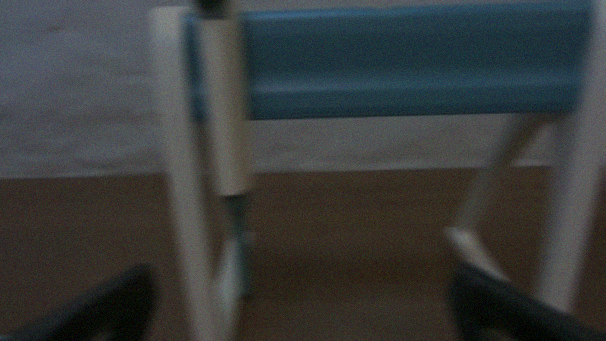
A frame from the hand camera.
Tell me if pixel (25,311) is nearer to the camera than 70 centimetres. yes
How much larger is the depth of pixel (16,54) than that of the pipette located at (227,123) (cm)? 29.5
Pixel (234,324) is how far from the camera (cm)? 30.4
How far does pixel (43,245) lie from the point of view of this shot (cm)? 41.7
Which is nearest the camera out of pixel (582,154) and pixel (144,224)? pixel (582,154)
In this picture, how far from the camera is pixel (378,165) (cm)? 56.5
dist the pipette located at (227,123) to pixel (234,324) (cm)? 21.3
